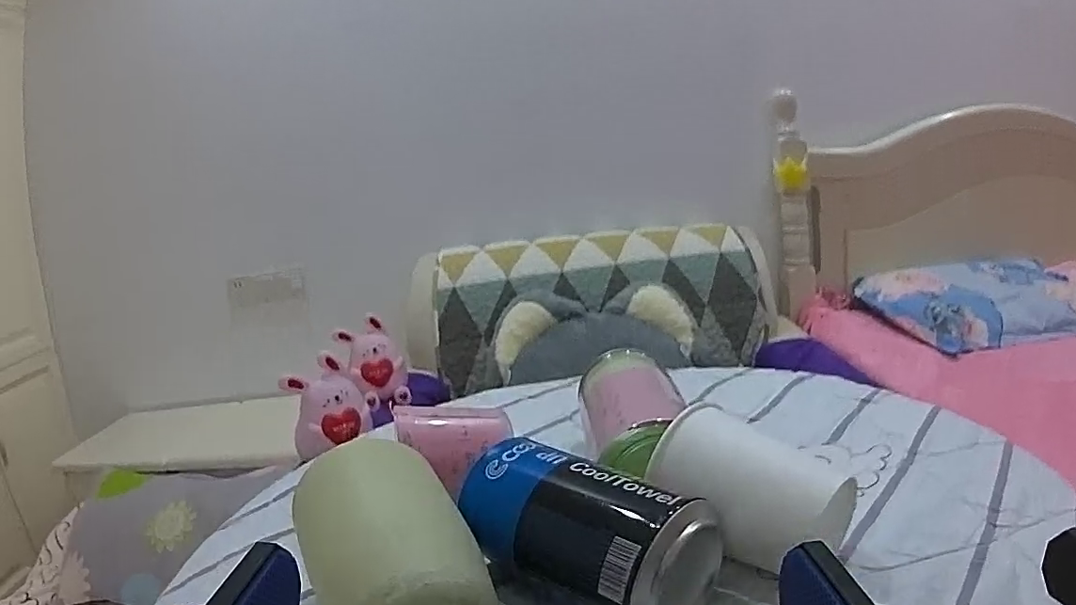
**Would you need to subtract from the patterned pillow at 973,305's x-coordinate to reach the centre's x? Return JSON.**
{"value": "yes"}

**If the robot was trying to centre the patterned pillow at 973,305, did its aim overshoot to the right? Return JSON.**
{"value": "no"}

